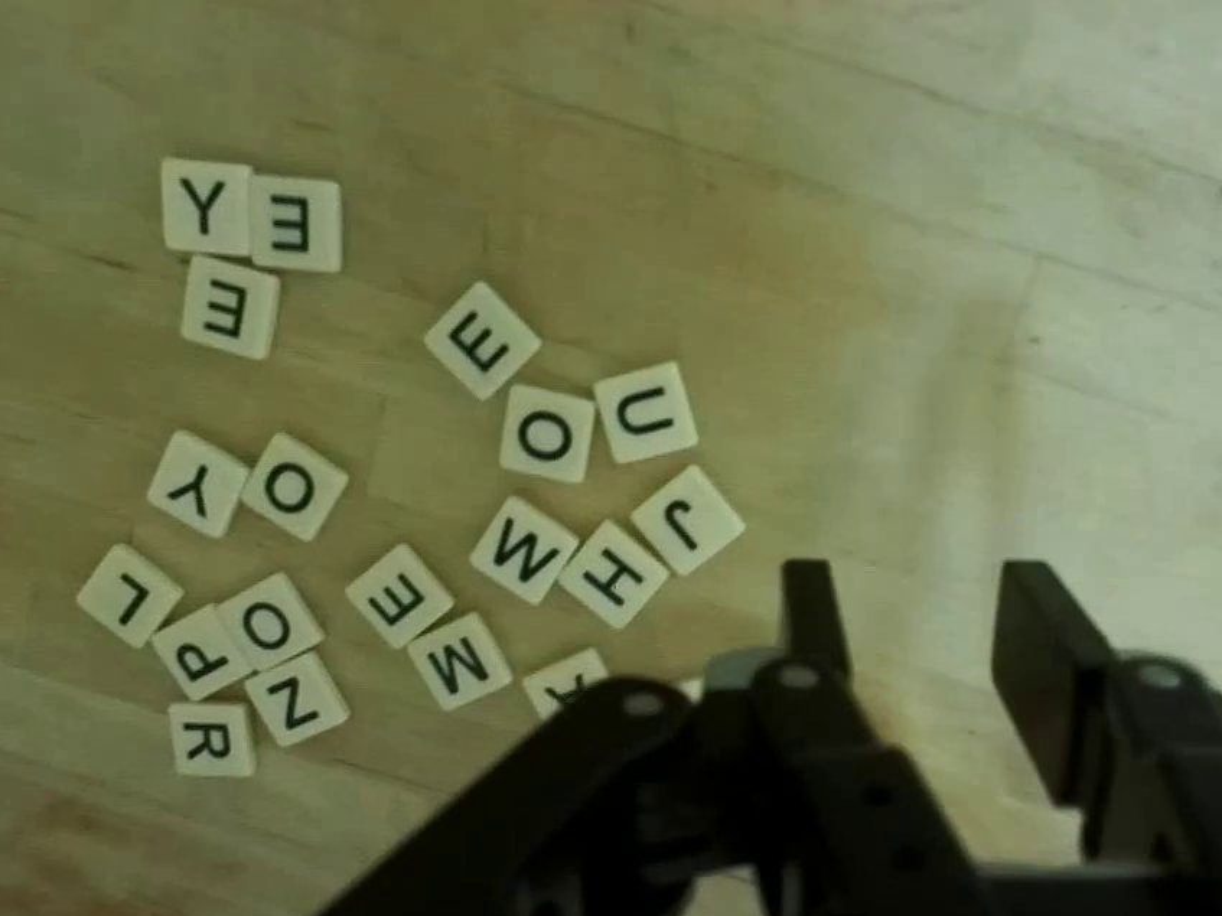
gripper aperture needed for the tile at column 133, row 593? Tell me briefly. It's about 1.9 cm across.
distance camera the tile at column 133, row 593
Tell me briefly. The tile at column 133, row 593 sits about 24.7 cm away.
